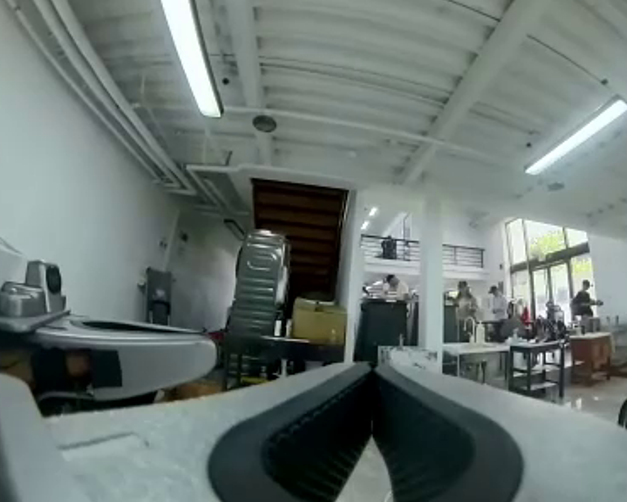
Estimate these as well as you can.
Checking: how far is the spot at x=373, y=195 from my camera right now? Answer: 3.18 m
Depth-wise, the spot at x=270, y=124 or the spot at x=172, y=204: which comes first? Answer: the spot at x=270, y=124
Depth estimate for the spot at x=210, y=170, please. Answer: 3.06 m
